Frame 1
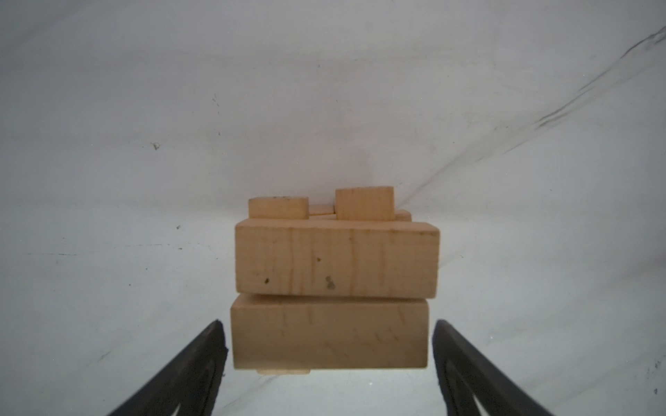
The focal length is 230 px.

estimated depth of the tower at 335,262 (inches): 3.3
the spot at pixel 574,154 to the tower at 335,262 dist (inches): 7.1
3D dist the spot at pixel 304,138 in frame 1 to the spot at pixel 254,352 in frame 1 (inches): 4.5
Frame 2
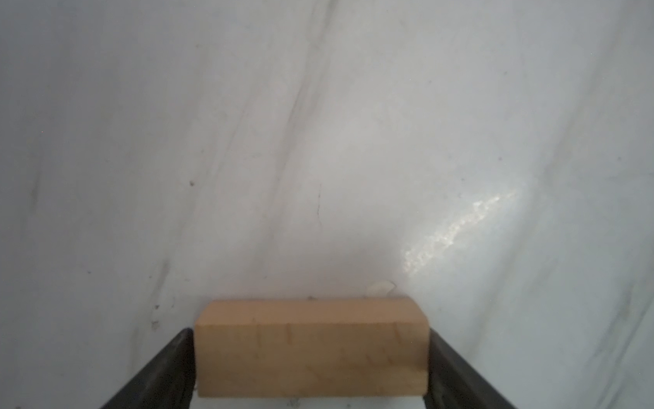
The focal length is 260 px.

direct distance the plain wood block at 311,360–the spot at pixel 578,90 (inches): 4.9
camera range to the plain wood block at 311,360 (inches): 3.4
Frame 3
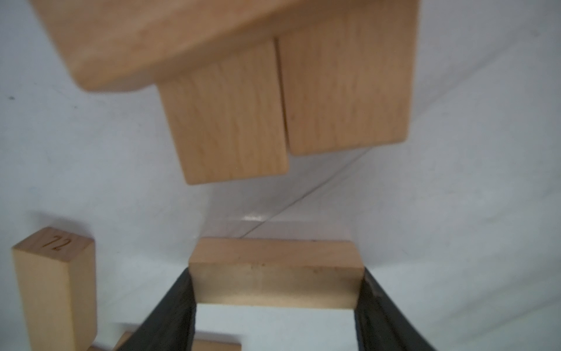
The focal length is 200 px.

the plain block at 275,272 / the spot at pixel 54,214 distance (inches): 4.4
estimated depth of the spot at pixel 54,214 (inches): 3.8
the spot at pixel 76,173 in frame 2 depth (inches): 3.4
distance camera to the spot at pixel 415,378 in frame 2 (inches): 3.5
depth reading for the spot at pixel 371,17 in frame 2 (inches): 3.4
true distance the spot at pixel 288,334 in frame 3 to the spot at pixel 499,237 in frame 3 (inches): 4.7
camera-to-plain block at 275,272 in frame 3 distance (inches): 3.3
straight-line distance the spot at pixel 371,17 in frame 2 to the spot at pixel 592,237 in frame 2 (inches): 4.3
